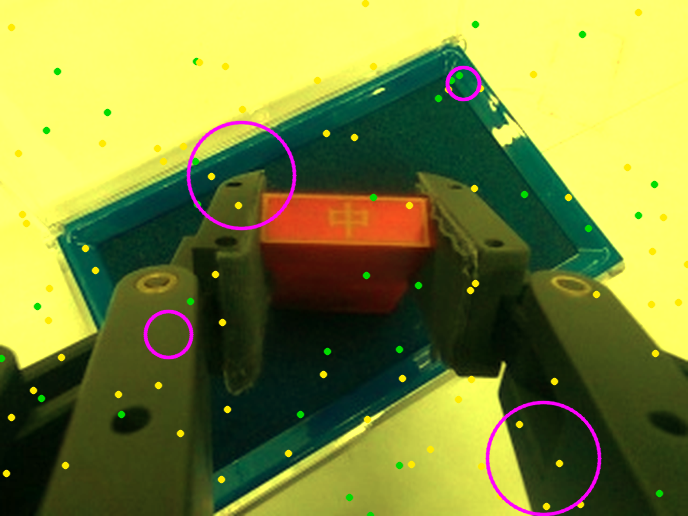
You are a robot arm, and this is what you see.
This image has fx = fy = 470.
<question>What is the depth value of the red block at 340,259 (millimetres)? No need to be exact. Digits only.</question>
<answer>100</answer>
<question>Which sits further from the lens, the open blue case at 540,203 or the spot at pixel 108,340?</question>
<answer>open blue case at 540,203</answer>
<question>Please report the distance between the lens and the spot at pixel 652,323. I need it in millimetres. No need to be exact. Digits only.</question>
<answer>147</answer>
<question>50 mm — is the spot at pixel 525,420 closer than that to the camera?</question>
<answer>nope</answer>
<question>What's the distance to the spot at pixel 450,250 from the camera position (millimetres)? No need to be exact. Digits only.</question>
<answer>91</answer>
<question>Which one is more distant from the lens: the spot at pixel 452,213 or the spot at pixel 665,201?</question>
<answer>spot at pixel 665,201</answer>
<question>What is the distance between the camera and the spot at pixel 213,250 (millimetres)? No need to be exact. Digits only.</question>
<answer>79</answer>
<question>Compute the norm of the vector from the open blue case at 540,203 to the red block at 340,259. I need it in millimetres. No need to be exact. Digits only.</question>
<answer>70</answer>
